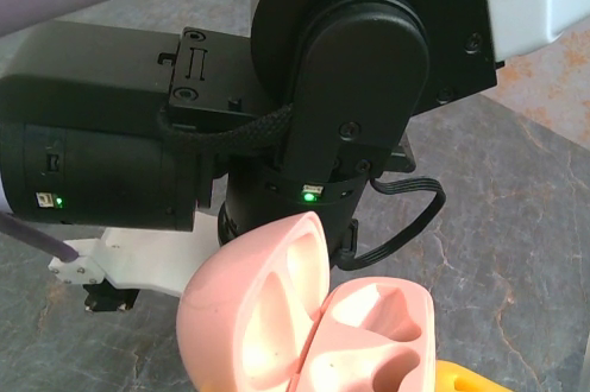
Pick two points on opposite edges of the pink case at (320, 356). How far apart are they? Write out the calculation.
Actual span ≈ 3.9 cm
Opposite edges: (182, 356), (434, 356)
Span in the image = 434 - 182 = 252 px
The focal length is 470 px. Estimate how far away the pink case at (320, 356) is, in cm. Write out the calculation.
Distance = focal length * actual span / span in the image = 470 * 3.9 / 252 = 7.3 cm
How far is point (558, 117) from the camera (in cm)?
69.1
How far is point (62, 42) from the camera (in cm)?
14.7
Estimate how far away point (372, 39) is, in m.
0.112
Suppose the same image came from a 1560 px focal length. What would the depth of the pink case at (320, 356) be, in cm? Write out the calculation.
Distance = focal length * actual span / span in the image = 1560 * 3.9 / 252 = 24.1 cm
